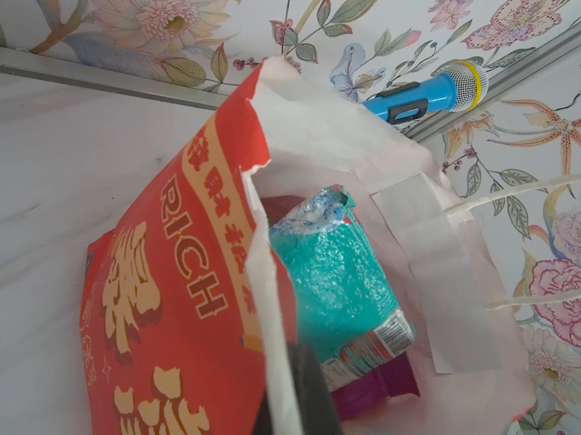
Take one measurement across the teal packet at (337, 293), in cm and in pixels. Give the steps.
Actual size ≈ 10.1 cm
Edges: (297, 206), (372, 369)
Size in pixels = √((372 - 297)² + (369 - 206)²) = 179 px
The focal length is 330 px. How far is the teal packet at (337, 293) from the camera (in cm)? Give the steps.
Depth = focal length × actual size / size in pixels = 330 × 10.1 / 179 = 18.6 cm
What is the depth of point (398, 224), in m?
0.257
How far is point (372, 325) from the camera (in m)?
0.180
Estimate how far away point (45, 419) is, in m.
0.237
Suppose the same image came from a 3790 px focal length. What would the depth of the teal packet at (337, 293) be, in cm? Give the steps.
Depth = focal length × actual size / size in pixels = 3790 × 10.1 / 179 = 213.8 cm
